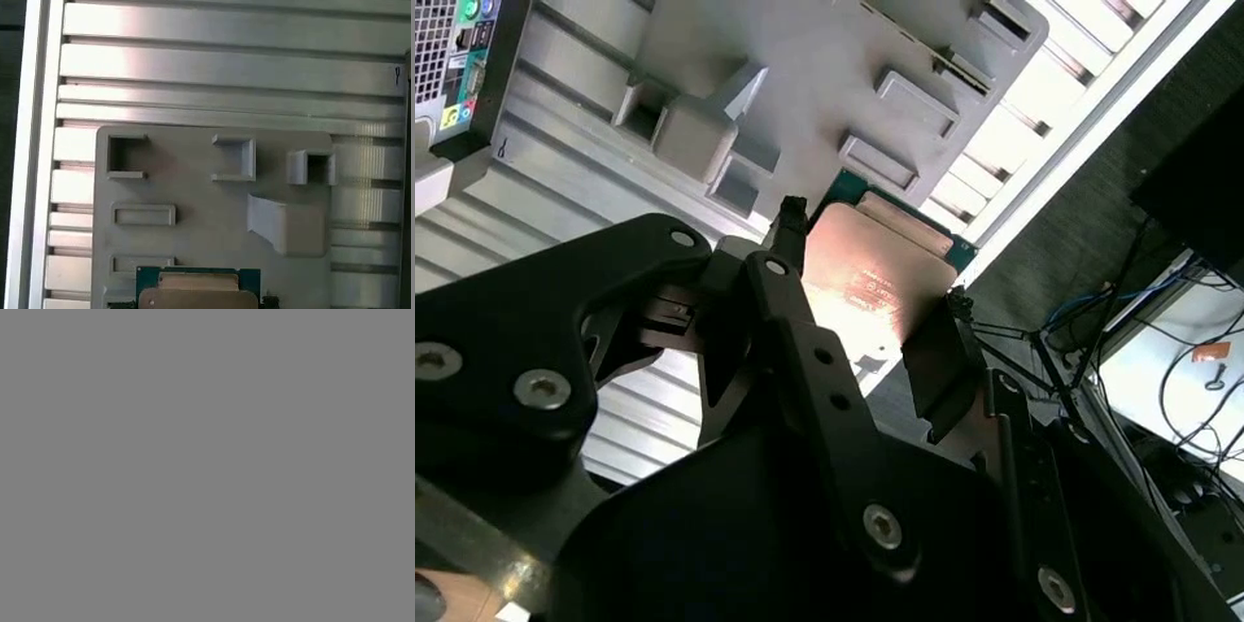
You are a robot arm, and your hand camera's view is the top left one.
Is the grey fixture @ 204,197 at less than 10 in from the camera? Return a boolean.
False
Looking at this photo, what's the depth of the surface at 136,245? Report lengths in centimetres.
Approx. 38.1 cm
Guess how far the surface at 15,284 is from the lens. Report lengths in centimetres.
Approx. 37.9 cm
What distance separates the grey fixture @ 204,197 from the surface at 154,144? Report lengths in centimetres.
Approx. 6.7 cm
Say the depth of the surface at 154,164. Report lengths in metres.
Approx. 0.387 m
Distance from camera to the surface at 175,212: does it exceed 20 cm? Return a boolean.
True
